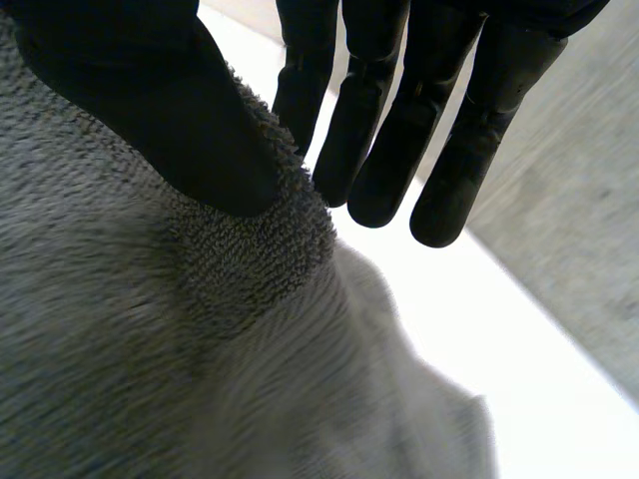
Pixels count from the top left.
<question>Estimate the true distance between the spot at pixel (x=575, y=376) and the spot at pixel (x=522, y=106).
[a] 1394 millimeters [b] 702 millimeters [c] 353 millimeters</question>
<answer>c</answer>
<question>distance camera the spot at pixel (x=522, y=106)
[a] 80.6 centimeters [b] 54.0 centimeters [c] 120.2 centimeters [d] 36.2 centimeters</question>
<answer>b</answer>
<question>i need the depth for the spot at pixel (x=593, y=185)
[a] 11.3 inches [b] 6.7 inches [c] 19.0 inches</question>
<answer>c</answer>
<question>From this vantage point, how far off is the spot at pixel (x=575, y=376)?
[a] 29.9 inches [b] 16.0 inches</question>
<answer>b</answer>
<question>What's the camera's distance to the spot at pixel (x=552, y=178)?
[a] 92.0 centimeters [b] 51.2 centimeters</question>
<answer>b</answer>
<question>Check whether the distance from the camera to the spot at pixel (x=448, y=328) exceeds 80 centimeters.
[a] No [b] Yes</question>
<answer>a</answer>
